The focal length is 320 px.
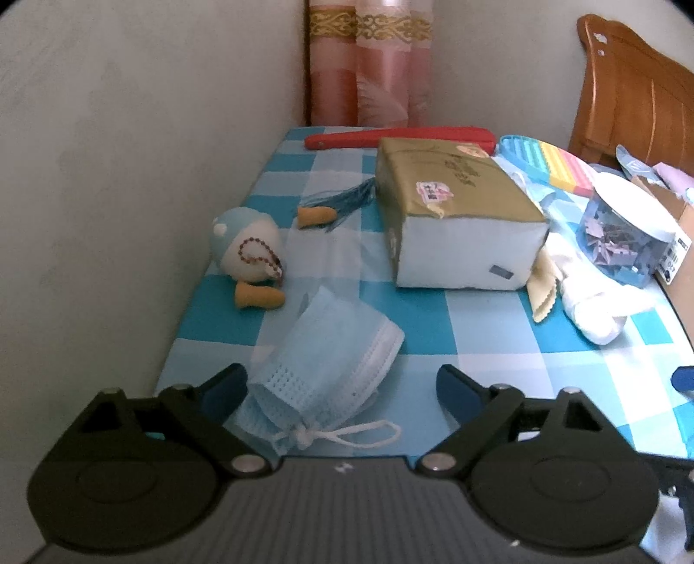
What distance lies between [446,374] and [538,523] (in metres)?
0.10

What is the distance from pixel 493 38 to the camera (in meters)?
0.78

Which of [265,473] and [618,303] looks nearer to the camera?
[265,473]

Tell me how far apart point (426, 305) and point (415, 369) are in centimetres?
4.9

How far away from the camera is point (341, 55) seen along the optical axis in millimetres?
485

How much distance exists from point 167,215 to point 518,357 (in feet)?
0.72

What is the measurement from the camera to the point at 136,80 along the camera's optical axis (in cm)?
10.7

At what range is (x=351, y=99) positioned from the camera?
1.788ft

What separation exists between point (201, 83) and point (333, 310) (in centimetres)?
17.8

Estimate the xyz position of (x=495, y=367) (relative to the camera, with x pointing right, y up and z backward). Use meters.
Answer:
(0.084, -0.043, -0.163)

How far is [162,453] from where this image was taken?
57mm

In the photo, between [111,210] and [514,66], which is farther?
[514,66]

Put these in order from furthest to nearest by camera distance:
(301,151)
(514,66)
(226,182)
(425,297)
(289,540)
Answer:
1. (514,66)
2. (301,151)
3. (226,182)
4. (425,297)
5. (289,540)

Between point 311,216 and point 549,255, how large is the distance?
0.610 feet

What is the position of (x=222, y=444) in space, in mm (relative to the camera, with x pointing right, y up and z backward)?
(-29, -36, -66)

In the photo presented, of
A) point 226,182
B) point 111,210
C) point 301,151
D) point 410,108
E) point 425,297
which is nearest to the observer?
point 111,210

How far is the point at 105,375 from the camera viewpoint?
113 millimetres

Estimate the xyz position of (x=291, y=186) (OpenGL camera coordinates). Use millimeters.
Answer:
(-53, 105, -310)

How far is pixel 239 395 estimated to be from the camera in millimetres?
130

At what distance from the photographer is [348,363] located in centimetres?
14.2

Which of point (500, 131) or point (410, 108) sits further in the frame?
point (500, 131)

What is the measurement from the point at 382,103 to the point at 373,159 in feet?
0.67

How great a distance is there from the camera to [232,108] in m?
0.23
